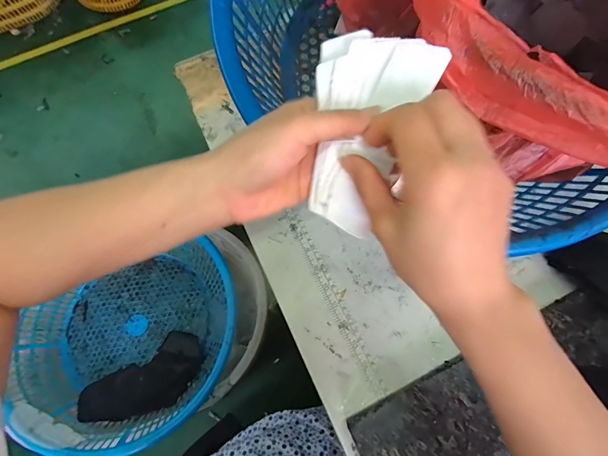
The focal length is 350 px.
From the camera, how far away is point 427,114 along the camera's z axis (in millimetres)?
196

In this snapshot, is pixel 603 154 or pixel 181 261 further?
pixel 181 261

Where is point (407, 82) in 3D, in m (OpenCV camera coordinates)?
(0.069, -0.098, 0.231)

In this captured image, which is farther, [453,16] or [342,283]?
[342,283]

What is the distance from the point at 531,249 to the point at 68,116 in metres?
1.831

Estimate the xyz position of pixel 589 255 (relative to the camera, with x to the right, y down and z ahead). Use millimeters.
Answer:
(328, 31, 397)

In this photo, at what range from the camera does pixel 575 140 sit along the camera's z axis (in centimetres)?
29.1

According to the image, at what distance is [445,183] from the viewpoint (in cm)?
17.8

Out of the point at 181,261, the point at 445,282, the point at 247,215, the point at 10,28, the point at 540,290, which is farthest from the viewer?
the point at 10,28

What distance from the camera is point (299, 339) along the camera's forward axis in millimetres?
413

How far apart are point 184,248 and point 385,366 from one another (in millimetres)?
693

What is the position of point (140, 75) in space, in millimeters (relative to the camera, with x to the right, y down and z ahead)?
(-756, -706, 1596)

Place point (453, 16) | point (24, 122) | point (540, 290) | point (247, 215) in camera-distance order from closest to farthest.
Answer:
point (247, 215), point (453, 16), point (540, 290), point (24, 122)

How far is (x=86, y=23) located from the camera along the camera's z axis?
1.736m

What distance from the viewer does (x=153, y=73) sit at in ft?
5.235

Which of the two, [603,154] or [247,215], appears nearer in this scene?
[247,215]

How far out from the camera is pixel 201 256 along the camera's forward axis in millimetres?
936

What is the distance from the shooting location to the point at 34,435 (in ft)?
2.306

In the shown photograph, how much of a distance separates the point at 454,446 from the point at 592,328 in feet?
0.662

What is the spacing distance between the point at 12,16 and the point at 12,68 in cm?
24.9

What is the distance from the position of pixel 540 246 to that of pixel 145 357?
862 millimetres

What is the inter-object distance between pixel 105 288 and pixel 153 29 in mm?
1336

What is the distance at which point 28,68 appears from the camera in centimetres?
163.1
